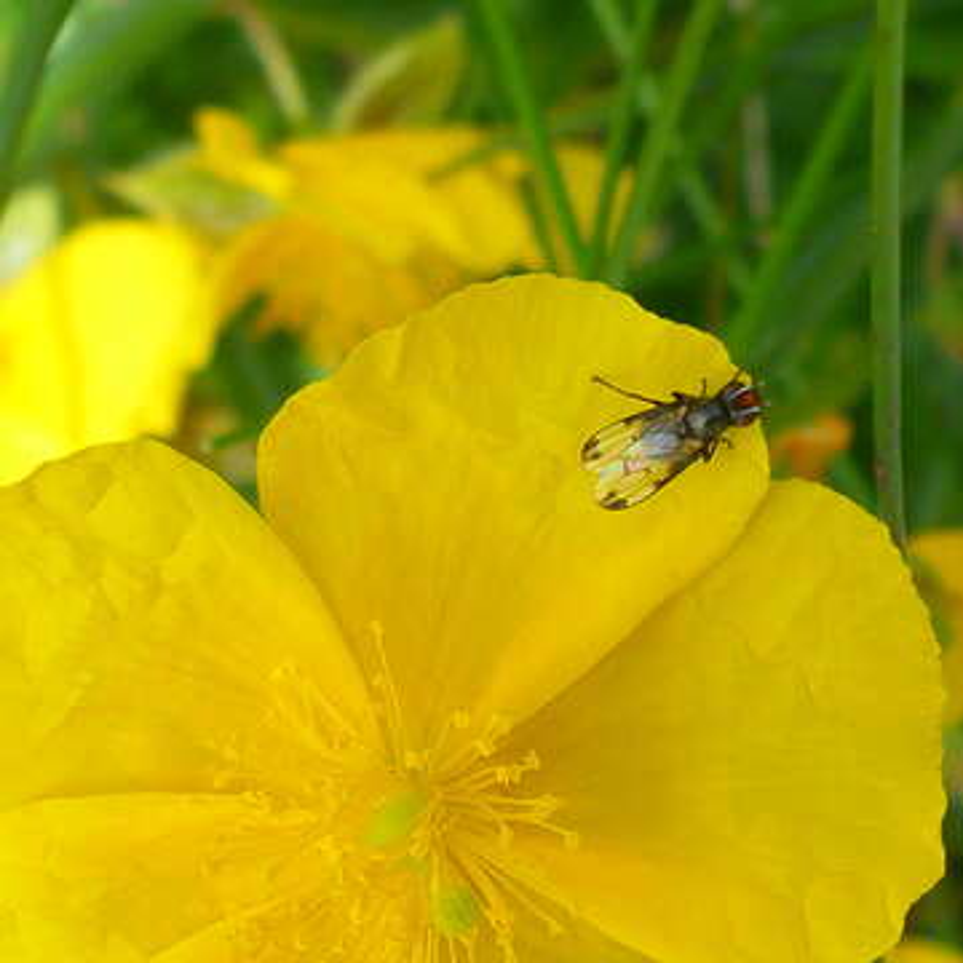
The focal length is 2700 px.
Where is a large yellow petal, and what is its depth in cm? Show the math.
Location: (496, 490)
Opposite edges: (325, 592), (726, 362)
Size in pixels = √((726 - 325)² + (592 - 362)²) = 462 px
Physical size ≈ 1.6 cm
Depth = focal length · physical size / size in pixels = 2700 · 1.6 / 462 = 9.4 cm
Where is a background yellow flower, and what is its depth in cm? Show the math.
Location: (373, 223)
Opposite edges: (228, 244), (592, 196)
Size in pixels = √((592 - 228)² + (244 - 196)²) = 367 px
Physical size ≈ 1.6 cm
Depth = focal length · physical size / size in pixels = 2700 · 1.6 / 367 = 11.8 cm
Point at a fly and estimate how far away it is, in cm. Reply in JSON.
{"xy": [664, 440], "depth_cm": 8.9}
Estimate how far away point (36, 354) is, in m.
0.127
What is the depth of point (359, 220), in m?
0.112
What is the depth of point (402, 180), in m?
0.114
